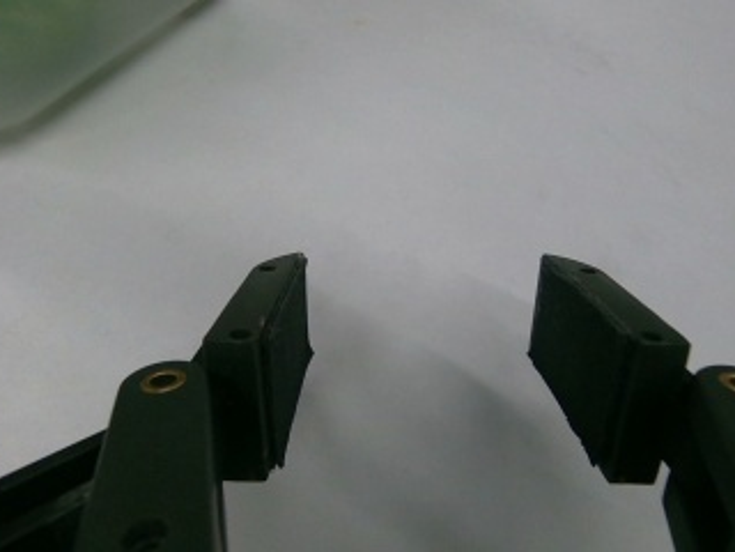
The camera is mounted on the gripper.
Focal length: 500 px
Is the spot at (550,382) at a shallower depth than the spot at (157,376)? -> no
From where this photo was taken, how far away is the spot at (538,189) in centimetres? Number only. -> 15.8
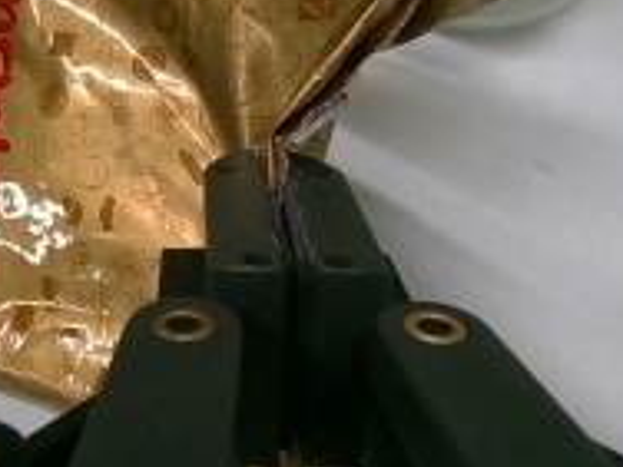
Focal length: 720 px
Is the spot at (475,250) at a shallower depth than the spot at (376,359)? -> no
From where this photo was taken, how far away is the spot at (323,385) in centimetres? Number only. -> 8.3
